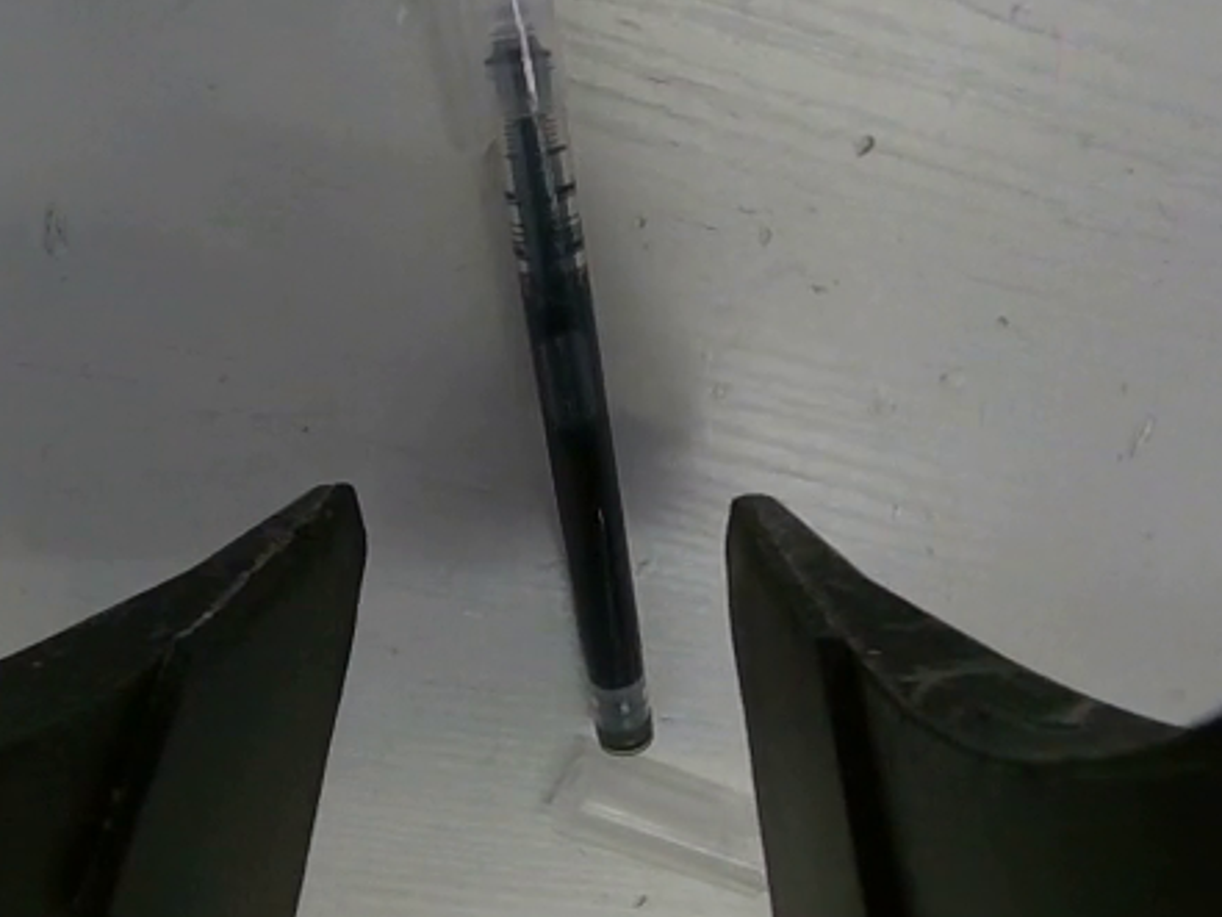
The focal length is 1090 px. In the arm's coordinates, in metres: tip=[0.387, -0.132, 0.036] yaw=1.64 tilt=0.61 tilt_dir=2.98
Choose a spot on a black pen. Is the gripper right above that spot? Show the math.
Black pen: at (558, 328)
Where the gripper would land: (528, 471)
Offset right in the image ≈ 0.004 m
Offset up in the image ≈ 0.024 m
Image right, in the arm's axes = (cos(yaw), sin(yaw)) = (cos(1.64), sin(1.64)) = (-0.069, 0.998)
Image up, in the arm's axes = (-sin(yaw), cos(yaw)) = (-0.998, -0.069)
Move = offset right × image right + offset up × image up = 0.004 × (-0.069, 0.998) + 0.024 × (-0.998, -0.069) = (-0.024, 0.002) m
Target = tip + move = (0.387, -0.132) + (-0.024, 0.002) = (0.363, -0.130) m
Length of the move = √((-0.024)² + 0.002²) = 0.024 m
Lined up (within 0.02 m)? 0.024 ≥ 0.02, so no
